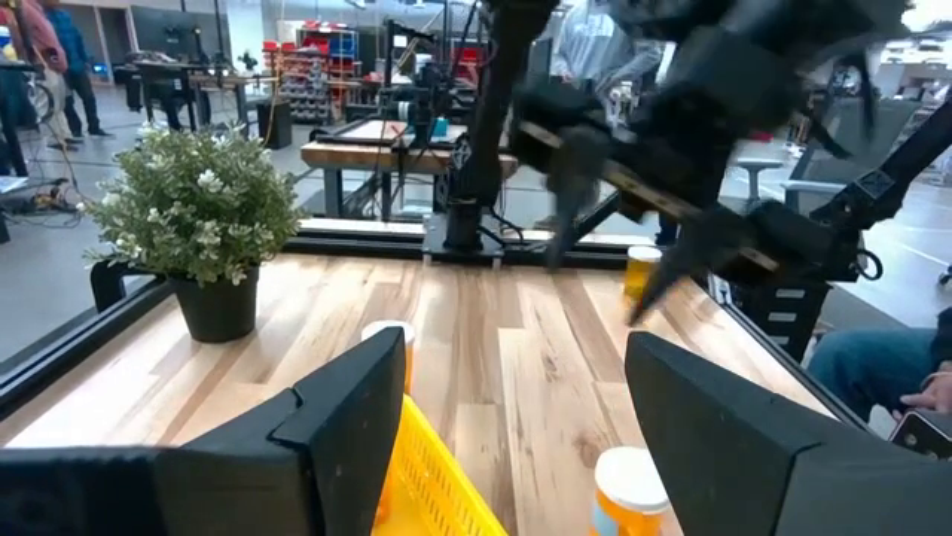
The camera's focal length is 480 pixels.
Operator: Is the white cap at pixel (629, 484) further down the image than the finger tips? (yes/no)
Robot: Yes.
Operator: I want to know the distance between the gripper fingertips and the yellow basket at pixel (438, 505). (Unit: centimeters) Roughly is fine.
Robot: It measures 23 centimeters.
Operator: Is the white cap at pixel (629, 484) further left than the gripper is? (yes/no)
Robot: No
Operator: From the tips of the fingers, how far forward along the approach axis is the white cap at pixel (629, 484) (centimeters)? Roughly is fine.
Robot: Around 12 centimeters to go.
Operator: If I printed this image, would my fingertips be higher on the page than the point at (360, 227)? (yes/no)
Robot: No.
